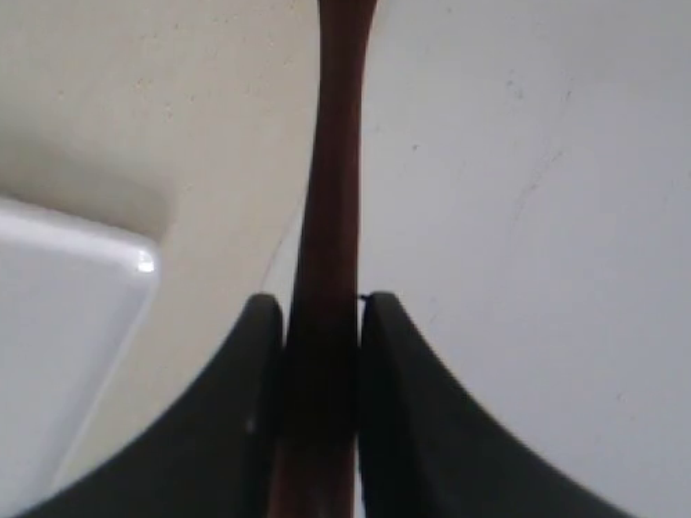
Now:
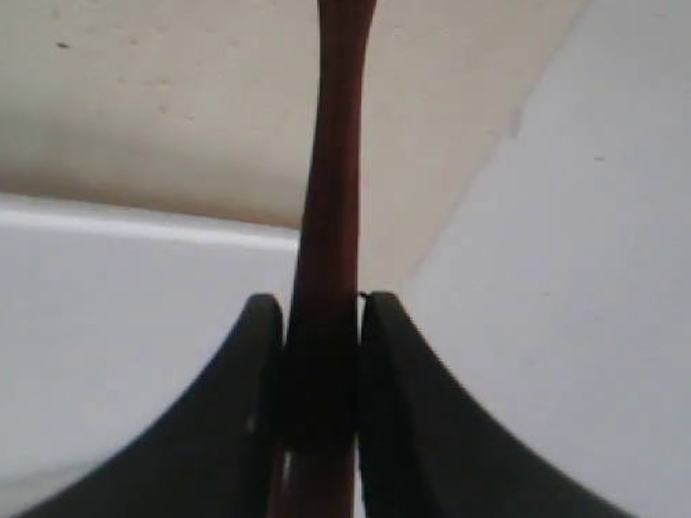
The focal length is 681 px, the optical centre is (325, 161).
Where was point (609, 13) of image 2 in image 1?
[398, 18]
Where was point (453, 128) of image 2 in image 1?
[271, 130]
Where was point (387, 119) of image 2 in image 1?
[202, 109]
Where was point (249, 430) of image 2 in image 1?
on the gripper
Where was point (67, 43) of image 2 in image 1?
out of view
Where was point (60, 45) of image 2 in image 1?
out of view
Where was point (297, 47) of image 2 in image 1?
[93, 2]
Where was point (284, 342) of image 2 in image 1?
on the gripper
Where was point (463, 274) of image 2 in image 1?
hidden
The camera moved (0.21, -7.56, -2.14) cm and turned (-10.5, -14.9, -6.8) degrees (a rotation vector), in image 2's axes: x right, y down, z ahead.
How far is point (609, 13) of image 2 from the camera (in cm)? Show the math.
In image 1: (398, 18)
Lens distortion: small
Corrected for the turn = (398, 18) rotated by (10.5, 14.9, 6.8) degrees = (624, -112)
Parallax in y = -112 - 13 = -125 px
Pixels from centre = -112 - 161 = -273 px
Depth = (focal length · move down - pixels from centre · move ahead) / parallax = (681 · (-7.56) - (-273) · (-2.14)) / (-125) = (-5148.36 - 584.22) / (-125) = -5732.58 / (-125) = 45.9 cm
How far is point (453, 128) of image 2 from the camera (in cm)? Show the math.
In image 1: (271, 130)
Lens distortion: small
Corrected for the turn = (271, 130) rotated by (10.5, 14.9, 6.8) degrees = (463, 5)
Parallax in y = 5 - 128 = -123 px
Pixels from centre = 5 - 161 = -156 px
Depth = (focal length · move down - pixels from centre · move ahead) / parallax = (681 · (-7.56) - (-156) · (-2.14)) / (-123) = (-5148.36 - 333.84) / (-123) = -5482.2 / (-123) = 44.6 cm
